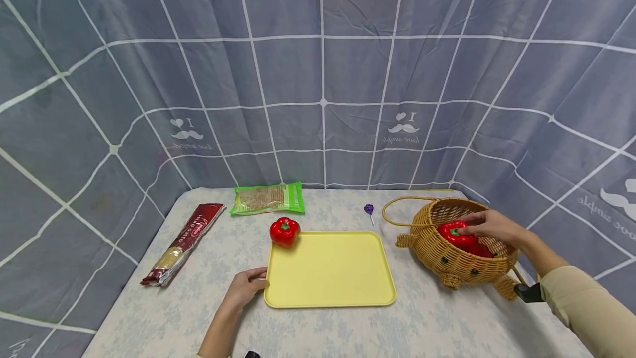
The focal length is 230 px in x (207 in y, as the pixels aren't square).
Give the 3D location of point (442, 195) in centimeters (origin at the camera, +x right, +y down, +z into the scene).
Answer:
(43.6, 6.8, 84.5)

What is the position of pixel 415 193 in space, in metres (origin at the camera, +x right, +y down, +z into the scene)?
(0.339, 0.059, 0.844)

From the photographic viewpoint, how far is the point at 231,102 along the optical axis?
60.2cm

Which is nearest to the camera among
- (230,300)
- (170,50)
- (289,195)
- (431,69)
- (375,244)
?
(230,300)

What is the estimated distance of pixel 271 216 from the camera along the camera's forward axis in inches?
28.98

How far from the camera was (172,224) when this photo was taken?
0.703 meters

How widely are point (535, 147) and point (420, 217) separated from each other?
364mm

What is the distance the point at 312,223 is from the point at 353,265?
189 millimetres

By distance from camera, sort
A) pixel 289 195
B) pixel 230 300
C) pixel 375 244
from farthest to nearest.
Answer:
pixel 289 195 > pixel 375 244 > pixel 230 300

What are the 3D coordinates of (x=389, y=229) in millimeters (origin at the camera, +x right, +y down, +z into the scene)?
(211, 173, 720)

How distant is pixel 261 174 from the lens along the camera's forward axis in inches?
31.14

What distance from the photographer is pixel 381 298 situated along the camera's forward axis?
539mm

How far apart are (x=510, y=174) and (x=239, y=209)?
2.660 ft

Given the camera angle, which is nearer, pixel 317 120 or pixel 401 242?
pixel 401 242

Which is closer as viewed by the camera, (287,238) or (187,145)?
(287,238)

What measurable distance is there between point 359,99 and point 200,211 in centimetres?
57.9

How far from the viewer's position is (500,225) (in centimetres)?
47.6

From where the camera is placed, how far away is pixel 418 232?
585 mm

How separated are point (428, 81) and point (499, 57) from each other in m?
0.160

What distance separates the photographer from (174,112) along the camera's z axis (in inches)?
24.80

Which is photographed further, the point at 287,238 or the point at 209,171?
the point at 209,171

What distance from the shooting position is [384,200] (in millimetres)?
812

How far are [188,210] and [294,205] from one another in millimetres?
338
